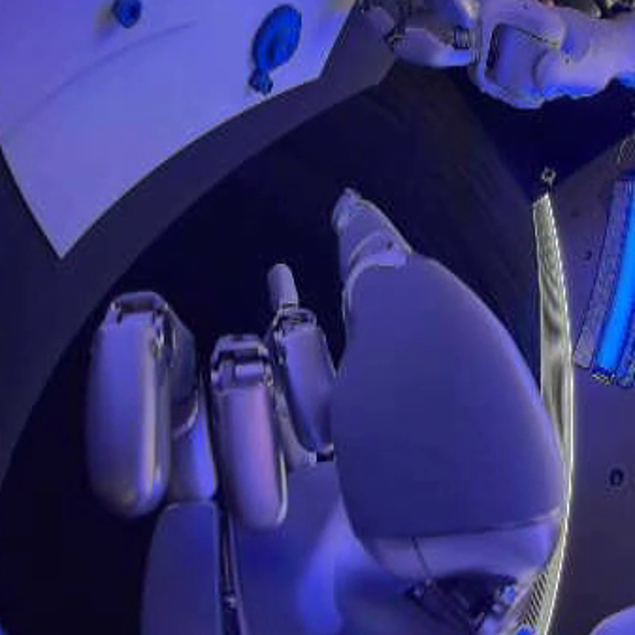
(1) Relative to the camera, is point (159, 89) nearer than point (161, 198)?
(a) Yes (b) No
Solution: a
(2) Tell me if point (174, 68) is farther away than point (507, 161).
(a) Yes (b) No
Solution: b
(3) From where this photo was taken, how far away is point (247, 112)?
(a) 41.3 centimetres (b) 28.6 centimetres
Solution: b
